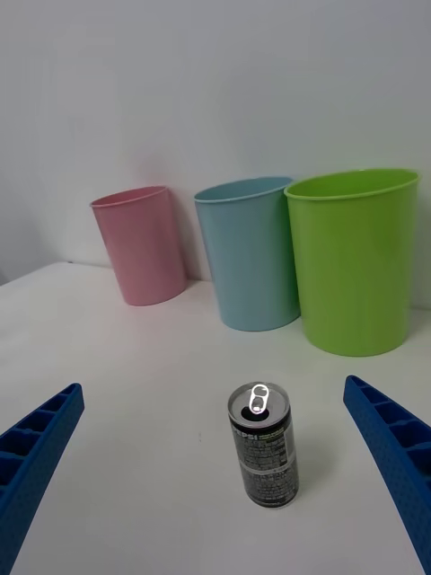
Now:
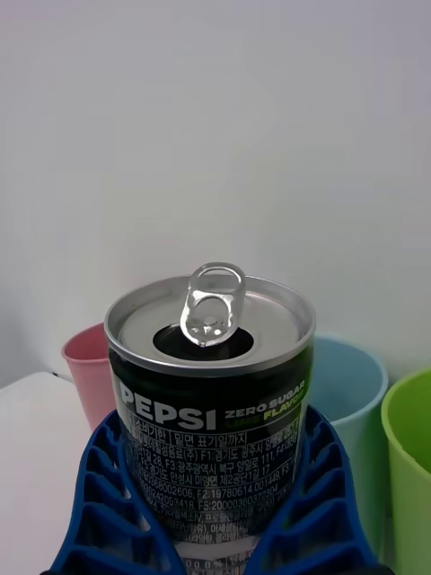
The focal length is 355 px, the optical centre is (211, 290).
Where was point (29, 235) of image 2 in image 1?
[44, 137]
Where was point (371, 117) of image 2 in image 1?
[288, 13]
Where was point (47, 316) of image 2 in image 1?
[62, 208]
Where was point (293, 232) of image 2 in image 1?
[245, 102]
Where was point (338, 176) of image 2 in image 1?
[271, 58]
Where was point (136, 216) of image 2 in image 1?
[136, 106]
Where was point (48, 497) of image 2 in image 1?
[84, 313]
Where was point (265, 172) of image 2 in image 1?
[226, 60]
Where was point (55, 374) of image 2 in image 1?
[70, 262]
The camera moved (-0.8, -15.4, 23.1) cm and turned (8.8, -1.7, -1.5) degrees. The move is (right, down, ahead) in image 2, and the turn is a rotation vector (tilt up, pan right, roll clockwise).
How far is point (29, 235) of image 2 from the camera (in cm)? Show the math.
Match in image 1: (44, 137)
Lens distortion: small
Corrected for the turn = (44, 137) rotated by (-8.8, 1.7, 1.5) degrees = (68, 196)
Parallax in x = 68 - 29 = 39 px
Pixels from centre = 68 - 211 = -143 px
Depth = (focal length * move right - pixels from centre * move ahead) / parallax = (355 * (-0.8) - (-143) * 23.1) / 39 = (-284 - (-3303.3)) / 39 = 3019.3 / 39 = 77.4 cm
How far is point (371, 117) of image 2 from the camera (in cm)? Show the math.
Match in image 1: (288, 13)
Lens distortion: too large to triangulate
Estimated depth: about 31.0 cm
